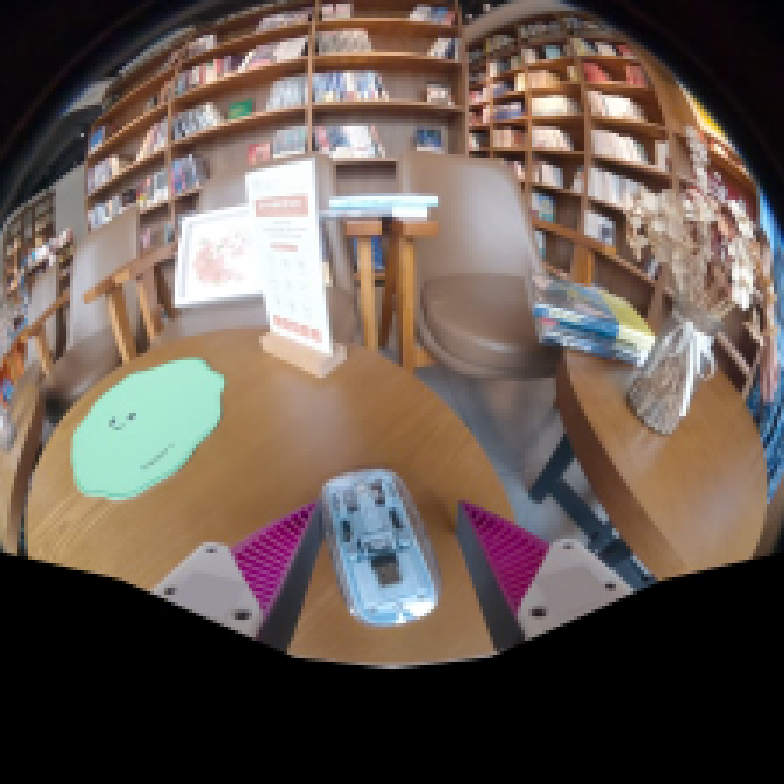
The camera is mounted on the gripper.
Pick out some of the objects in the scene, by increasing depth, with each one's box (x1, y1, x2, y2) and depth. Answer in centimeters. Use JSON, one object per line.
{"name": "white menu sign", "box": [245, 161, 332, 357], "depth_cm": 22.9}
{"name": "wooden sign holder", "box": [259, 332, 346, 378], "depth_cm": 34.2}
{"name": "book", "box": [536, 318, 648, 368], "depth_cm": 37.1}
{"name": "book", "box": [532, 273, 654, 350], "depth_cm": 38.0}
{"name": "book", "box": [329, 192, 438, 210], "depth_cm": 52.5}
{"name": "brown leather chair", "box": [399, 150, 560, 378], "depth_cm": 64.8}
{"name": "brown leather chair", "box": [150, 154, 357, 346], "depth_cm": 68.5}
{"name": "framed picture", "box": [175, 206, 262, 308], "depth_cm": 71.5}
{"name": "book", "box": [248, 140, 273, 164], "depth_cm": 130.4}
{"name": "book", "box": [584, 210, 616, 245], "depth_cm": 154.6}

